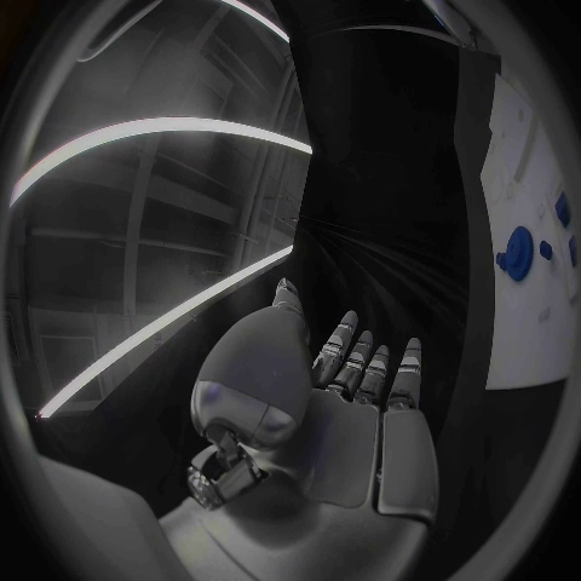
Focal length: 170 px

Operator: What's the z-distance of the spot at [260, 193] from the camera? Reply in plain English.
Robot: The spot at [260, 193] sits about 2.36 metres away.
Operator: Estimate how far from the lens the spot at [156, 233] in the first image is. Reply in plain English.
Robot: Roughly 1.58 metres.
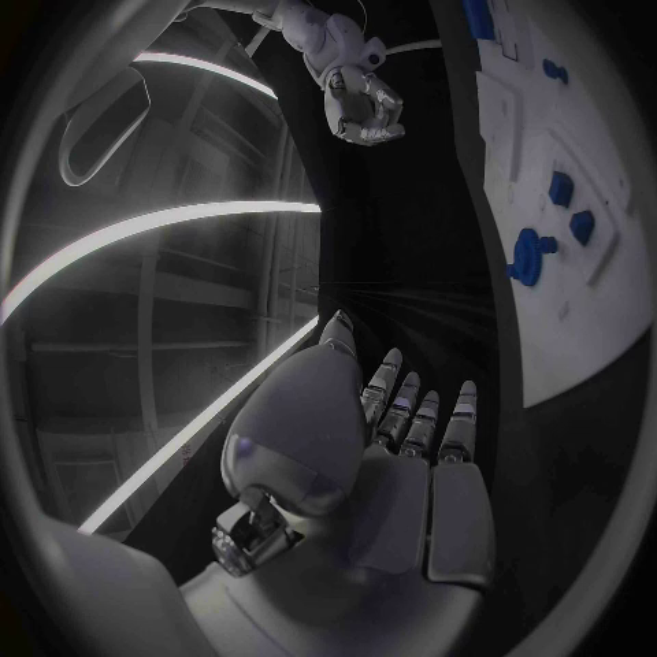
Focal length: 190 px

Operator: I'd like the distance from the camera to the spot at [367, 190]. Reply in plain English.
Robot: About 1.23 metres from the camera.
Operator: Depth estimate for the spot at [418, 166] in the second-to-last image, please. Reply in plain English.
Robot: 0.77 metres, roughly.
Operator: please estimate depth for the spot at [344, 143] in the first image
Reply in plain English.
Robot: It's roughly 1.09 metres from the lens.
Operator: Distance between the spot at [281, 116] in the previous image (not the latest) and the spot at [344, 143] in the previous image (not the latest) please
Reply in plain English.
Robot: Approximately 1.82 metres.
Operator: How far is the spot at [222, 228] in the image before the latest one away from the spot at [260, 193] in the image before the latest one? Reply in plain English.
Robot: I'd say 0.74 metres.
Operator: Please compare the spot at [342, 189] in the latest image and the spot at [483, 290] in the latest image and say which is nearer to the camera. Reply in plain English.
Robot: Pretty sure it's the spot at [483, 290] in the latest image.
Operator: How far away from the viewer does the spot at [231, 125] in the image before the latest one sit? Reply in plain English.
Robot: Estimated at 1.10 metres.
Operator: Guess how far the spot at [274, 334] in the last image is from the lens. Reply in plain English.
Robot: It's roughly 2.62 metres from the lens.
